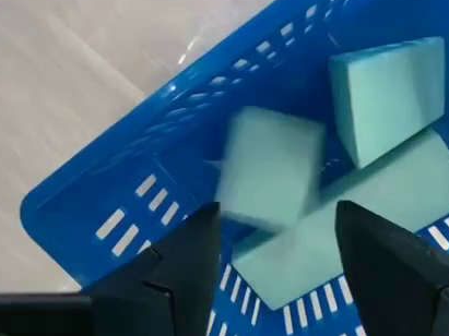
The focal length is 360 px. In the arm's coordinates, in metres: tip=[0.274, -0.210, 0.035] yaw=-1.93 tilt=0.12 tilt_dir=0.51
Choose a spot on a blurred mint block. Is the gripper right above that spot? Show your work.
Blurred mint block: pixel (269, 171)
Where the gripper would land: (288, 194)
Gap right in the picture: about -0.006 m
Gap up in the picture: about 0.008 m
Picture right, in the arm's axes = (cos(yaw), sin(yaw)) = (cos(-1.93), sin(-1.93)) = (-0.352, -0.936)
Picture up, in the arm's axes = (-sin(yaw), cos(yaw)) = (0.936, -0.352)
Move = gap right * picture right + gap up * picture up = -0.006 * (-0.352, -0.936) + 0.008 * (0.936, -0.352) = (0.010, 0.003) m
Goal = tip + move = (0.274, -0.210) + (0.010, 0.003) = (0.284, -0.207) m
Distance to move = sqrt(0.010^2 + 0.003^2) = 0.010 m
Lined up (within 0.02 m)? 0.010 < 0.02, so yes
